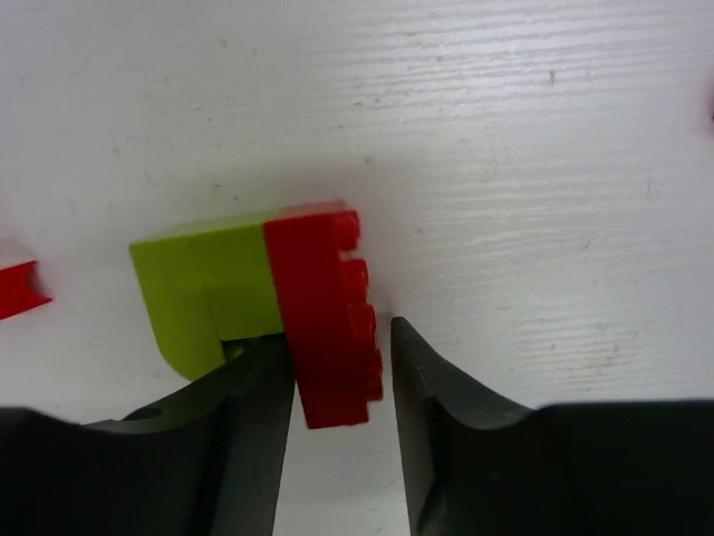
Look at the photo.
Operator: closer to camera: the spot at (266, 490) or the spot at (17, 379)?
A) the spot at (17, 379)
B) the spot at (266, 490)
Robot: B) the spot at (266, 490)
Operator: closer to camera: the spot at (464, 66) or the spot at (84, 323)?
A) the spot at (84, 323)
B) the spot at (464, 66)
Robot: B) the spot at (464, 66)
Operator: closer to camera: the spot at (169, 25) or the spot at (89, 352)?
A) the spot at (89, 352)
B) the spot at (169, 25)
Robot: B) the spot at (169, 25)
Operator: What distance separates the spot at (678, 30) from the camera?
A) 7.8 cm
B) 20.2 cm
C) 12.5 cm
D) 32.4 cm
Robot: C) 12.5 cm
